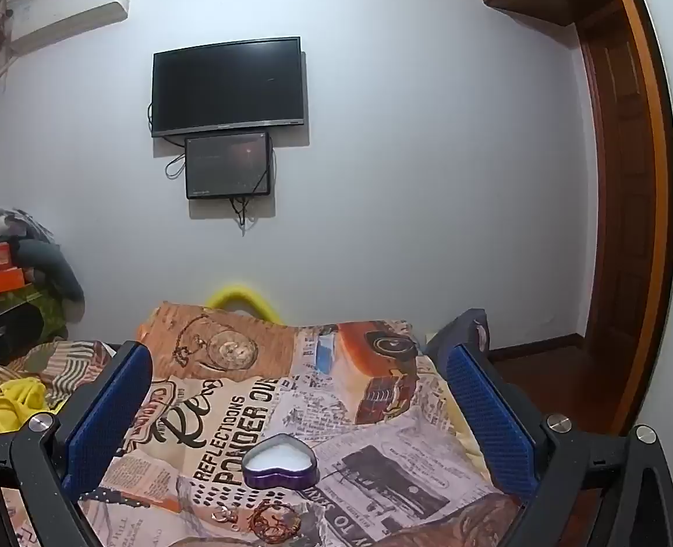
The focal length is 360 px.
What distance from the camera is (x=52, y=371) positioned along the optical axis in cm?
93.1

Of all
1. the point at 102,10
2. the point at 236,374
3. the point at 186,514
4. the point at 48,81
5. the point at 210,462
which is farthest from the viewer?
the point at 48,81

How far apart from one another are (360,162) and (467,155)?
56.2 cm

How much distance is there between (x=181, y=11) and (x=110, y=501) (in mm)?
2014

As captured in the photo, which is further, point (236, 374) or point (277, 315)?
point (277, 315)

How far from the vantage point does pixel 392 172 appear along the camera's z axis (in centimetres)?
164.5

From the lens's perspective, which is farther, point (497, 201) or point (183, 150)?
point (497, 201)

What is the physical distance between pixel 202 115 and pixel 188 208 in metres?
0.449

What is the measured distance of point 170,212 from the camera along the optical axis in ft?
5.181

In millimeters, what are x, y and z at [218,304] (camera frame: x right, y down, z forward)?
(-564, 156, 1656)

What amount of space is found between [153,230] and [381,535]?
65.30 inches

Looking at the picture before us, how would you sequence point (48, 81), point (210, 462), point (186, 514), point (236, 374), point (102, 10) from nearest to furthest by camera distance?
point (186, 514)
point (210, 462)
point (236, 374)
point (102, 10)
point (48, 81)

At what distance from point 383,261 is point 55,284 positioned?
1.683 metres

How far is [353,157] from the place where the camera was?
1.614 metres

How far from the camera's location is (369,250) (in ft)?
5.606

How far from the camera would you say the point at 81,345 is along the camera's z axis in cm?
106.2

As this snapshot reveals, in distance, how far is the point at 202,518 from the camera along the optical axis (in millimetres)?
334

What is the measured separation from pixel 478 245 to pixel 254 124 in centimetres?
125.4

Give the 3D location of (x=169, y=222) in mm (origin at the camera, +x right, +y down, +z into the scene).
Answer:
(-800, -238, 1588)

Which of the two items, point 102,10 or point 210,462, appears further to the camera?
point 102,10

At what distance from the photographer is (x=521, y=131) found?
1668 millimetres

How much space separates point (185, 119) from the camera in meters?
1.427

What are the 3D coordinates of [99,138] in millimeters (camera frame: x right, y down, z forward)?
(-1207, -681, 1457)
